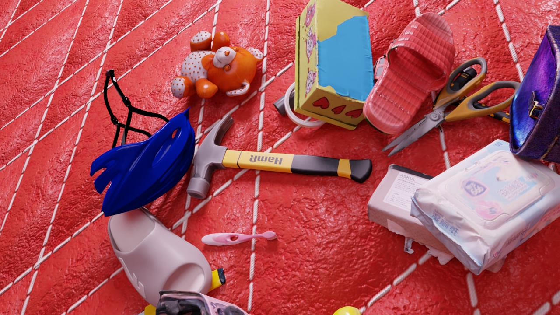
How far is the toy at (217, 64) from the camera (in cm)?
81.5
